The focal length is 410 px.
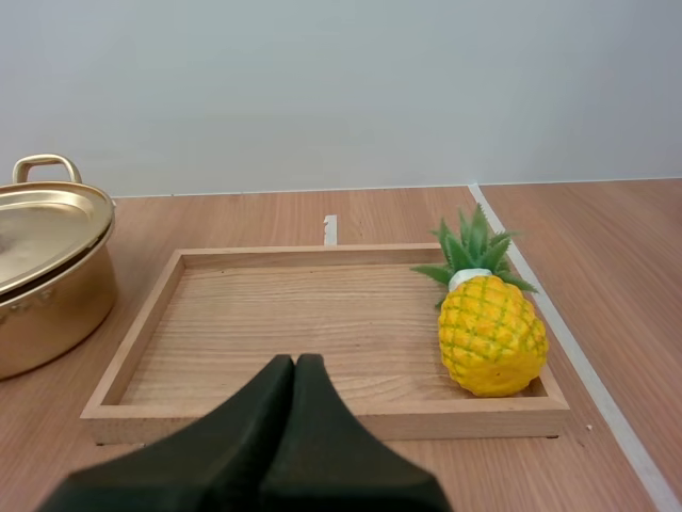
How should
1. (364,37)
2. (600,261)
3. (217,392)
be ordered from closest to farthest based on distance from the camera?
(217,392)
(600,261)
(364,37)

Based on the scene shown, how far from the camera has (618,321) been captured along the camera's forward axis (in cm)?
29.7

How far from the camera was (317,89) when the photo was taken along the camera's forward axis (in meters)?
0.411

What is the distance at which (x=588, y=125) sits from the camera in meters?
0.439

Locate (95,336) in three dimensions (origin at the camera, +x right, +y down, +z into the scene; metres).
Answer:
(-0.182, 0.056, 0.300)

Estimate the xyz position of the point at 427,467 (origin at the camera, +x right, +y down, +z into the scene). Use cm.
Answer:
(4.4, 10.9, 21.5)

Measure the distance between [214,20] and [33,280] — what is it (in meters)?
0.271

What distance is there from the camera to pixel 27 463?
22.5cm

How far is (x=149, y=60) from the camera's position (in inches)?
15.38

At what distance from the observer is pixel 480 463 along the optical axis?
0.216 metres

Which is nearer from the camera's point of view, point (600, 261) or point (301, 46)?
point (600, 261)

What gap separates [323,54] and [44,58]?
265 mm

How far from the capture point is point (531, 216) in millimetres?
419

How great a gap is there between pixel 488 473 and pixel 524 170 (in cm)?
36.0

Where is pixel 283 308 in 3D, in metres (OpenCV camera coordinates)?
(-0.044, 0.036, 0.306)

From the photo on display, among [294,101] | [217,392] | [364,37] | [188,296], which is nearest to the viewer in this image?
[217,392]

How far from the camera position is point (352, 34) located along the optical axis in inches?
14.96

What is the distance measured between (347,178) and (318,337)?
24.2 centimetres

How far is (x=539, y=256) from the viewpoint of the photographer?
1.194 ft

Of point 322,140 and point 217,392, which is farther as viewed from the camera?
point 322,140

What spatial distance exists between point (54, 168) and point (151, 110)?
143 millimetres

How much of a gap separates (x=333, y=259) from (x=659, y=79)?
0.379 meters
